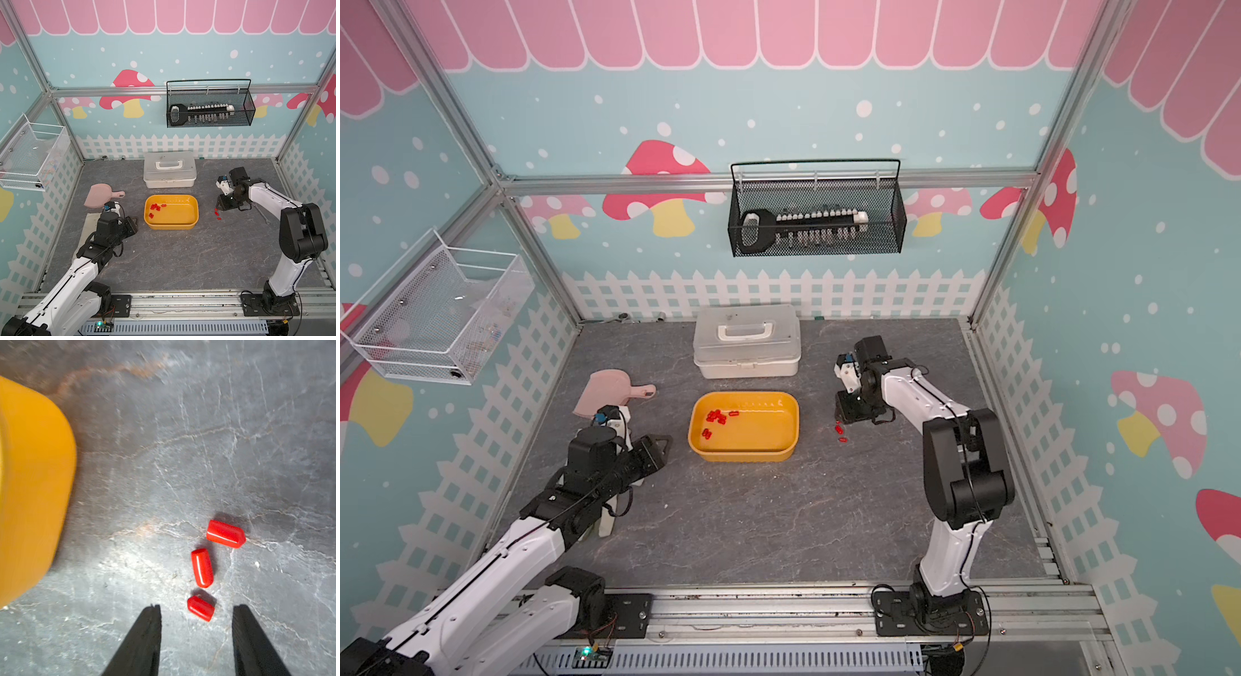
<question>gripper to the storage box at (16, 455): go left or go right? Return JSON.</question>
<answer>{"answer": "left"}</answer>
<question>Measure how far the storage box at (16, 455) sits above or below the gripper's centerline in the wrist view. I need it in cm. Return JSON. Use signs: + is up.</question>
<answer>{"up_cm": 5.3}</answer>
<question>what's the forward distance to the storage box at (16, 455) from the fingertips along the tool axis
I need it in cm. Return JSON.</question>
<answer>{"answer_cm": 4.4}</answer>
